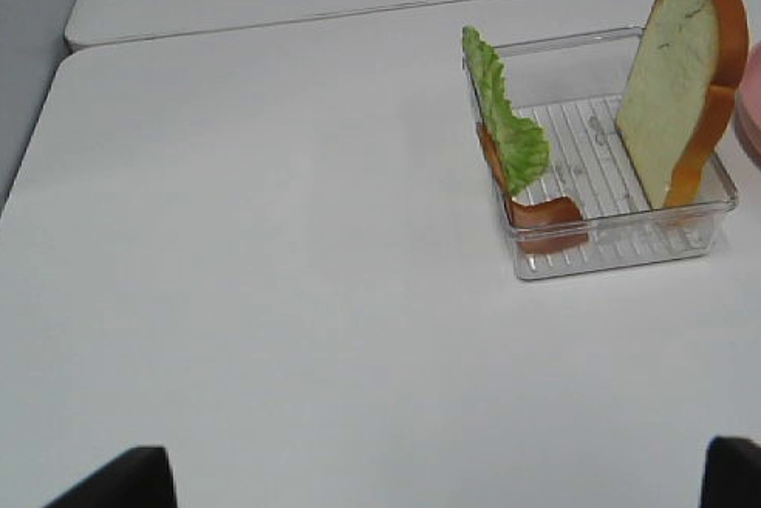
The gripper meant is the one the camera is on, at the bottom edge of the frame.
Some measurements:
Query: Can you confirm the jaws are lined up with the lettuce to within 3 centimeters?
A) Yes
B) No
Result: B
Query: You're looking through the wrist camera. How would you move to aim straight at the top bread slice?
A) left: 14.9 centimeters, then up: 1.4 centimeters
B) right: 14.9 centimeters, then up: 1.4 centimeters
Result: B
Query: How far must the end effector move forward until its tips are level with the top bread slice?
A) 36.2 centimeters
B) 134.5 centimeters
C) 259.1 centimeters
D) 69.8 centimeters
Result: A
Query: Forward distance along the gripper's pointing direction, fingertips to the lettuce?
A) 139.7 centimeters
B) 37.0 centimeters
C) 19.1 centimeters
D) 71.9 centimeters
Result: B
